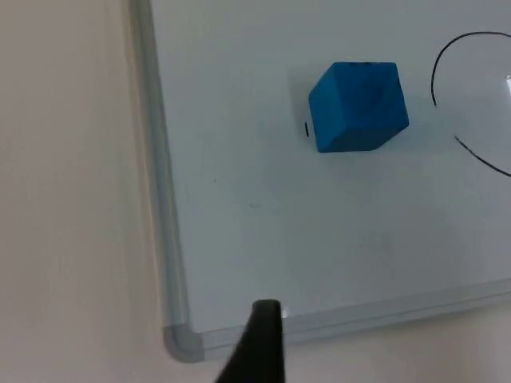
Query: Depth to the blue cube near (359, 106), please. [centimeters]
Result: ~33.0 cm.
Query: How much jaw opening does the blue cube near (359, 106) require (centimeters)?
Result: ~6.7 cm.
